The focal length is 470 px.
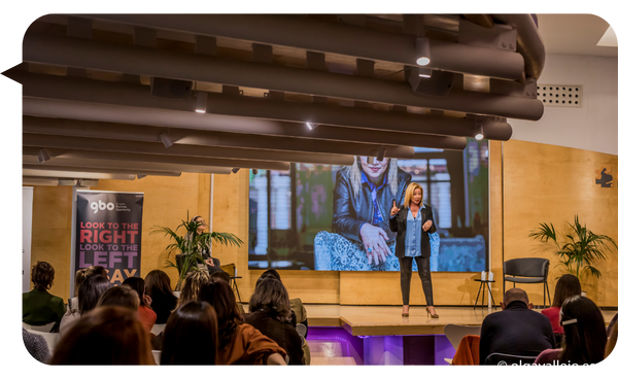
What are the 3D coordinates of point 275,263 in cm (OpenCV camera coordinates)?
(-57, 126, 795)

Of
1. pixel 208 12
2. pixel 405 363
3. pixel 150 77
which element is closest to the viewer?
pixel 208 12

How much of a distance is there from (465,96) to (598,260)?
6302 millimetres

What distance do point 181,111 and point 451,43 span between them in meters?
1.90

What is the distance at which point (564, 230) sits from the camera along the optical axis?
7.82m

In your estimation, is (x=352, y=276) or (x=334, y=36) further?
(x=352, y=276)

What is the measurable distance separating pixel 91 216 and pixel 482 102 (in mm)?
5657

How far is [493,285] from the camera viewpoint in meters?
7.76

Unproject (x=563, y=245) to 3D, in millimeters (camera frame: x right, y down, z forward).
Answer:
(4245, 935, 7770)

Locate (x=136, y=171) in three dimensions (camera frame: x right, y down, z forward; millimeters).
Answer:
(-2250, -235, 6086)

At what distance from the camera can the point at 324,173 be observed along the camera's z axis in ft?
26.2

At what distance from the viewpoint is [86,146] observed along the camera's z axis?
13.6ft

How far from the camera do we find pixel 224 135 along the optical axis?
4.04 meters

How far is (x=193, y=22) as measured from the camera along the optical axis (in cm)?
190

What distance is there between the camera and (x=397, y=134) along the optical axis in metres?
4.12

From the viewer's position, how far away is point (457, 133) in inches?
148

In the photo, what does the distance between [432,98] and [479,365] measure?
183 cm

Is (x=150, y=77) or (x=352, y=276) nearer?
(x=150, y=77)

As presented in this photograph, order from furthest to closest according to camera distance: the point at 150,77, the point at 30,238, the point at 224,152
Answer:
the point at 30,238, the point at 224,152, the point at 150,77

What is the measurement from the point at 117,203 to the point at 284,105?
4506mm

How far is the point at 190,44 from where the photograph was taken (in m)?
2.53

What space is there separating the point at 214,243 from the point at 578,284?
568 cm

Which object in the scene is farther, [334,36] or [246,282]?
[246,282]
